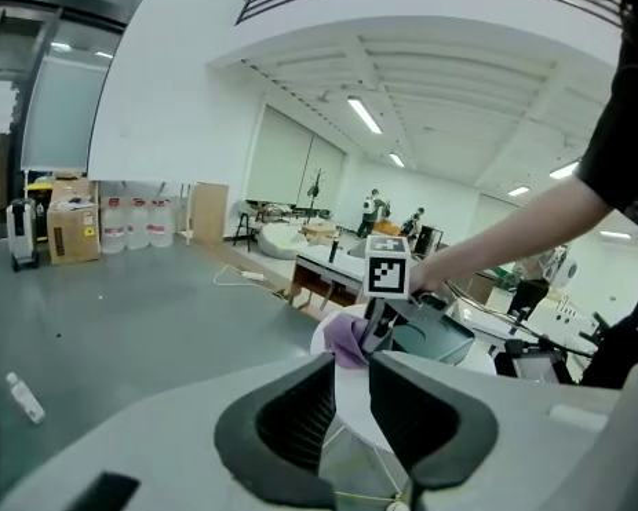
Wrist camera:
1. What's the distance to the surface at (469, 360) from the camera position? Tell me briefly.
In this image, the depth of the surface at (469, 360) is roughly 0.42 metres.
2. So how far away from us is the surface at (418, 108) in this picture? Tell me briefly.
The z-distance from the camera to the surface at (418, 108) is 2.48 metres.
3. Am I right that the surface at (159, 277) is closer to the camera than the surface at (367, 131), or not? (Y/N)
Y
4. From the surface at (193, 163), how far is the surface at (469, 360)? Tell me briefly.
Measured in 3D, the distance from the surface at (193, 163) to the surface at (469, 360) is 3.48 metres.
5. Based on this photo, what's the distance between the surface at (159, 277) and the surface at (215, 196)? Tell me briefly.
The 3D distance between the surface at (159, 277) and the surface at (215, 196) comes to 1.84 metres.
